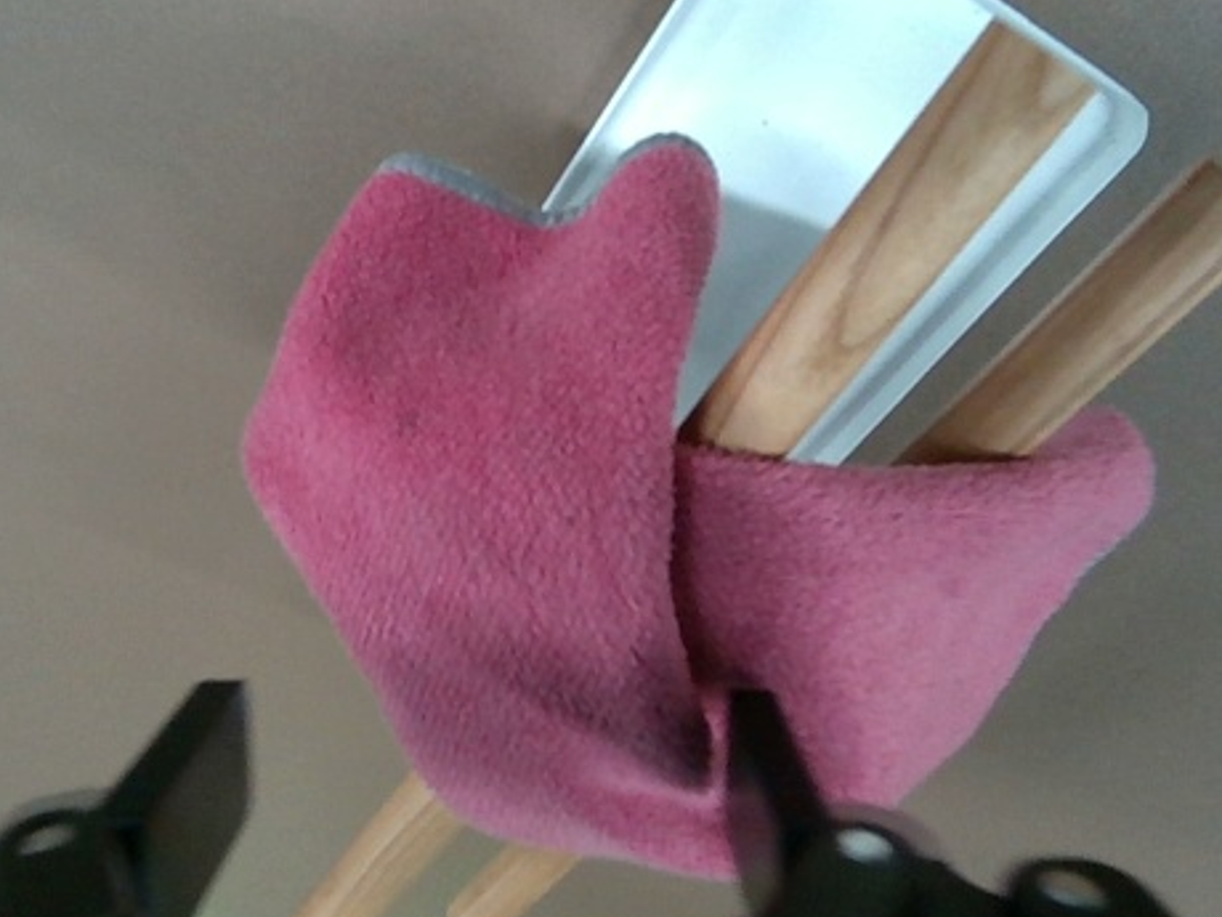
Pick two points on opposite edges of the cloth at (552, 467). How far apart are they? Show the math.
True size ~ 14.6 cm
Endpoints: (293, 305), (974, 731)
Size in the image = sqrt((974 - 293)**2 + (731 - 305)**2) = 803 px
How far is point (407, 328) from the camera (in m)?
0.166
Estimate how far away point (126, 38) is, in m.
0.264
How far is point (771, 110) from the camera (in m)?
0.245
